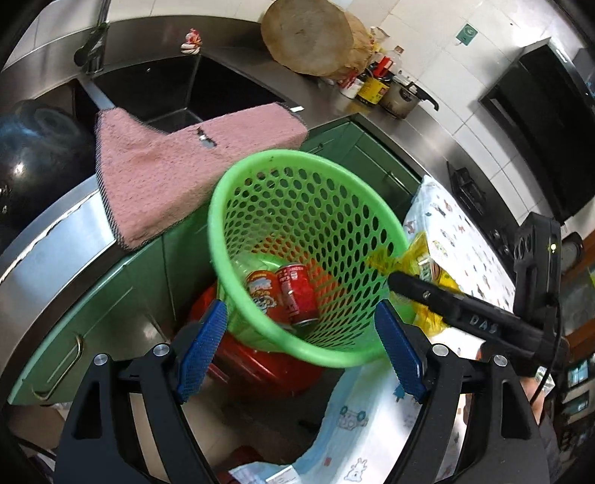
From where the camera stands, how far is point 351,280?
375 millimetres

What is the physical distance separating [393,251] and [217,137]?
0.294 meters

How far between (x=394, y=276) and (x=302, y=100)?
501 millimetres

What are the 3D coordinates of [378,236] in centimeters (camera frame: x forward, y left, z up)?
(33.6, -12.3, 0.8)

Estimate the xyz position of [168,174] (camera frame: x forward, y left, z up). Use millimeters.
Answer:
(219, 142, 73)

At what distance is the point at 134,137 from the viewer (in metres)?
0.215

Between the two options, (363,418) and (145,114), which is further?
(145,114)

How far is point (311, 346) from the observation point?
16.7cm

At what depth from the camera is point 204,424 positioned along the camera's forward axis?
590mm

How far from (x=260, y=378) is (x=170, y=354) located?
40.2 cm

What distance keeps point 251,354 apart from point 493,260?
0.752 metres

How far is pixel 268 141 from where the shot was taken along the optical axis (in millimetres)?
328

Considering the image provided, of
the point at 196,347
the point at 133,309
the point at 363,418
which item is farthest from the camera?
the point at 133,309

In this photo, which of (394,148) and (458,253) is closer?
(458,253)

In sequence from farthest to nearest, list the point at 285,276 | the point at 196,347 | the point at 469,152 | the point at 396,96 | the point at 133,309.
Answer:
the point at 469,152
the point at 396,96
the point at 285,276
the point at 133,309
the point at 196,347

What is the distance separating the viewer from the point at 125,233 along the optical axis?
170 millimetres

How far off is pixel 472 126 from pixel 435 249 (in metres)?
0.986

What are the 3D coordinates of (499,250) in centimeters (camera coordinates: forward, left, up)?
(71.5, -86.6, -3.8)

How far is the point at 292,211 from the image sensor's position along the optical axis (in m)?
0.378

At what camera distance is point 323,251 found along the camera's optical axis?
0.424m

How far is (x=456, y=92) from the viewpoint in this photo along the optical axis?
0.766 m

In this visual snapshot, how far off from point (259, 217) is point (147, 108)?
46.6cm

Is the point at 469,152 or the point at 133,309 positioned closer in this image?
the point at 133,309
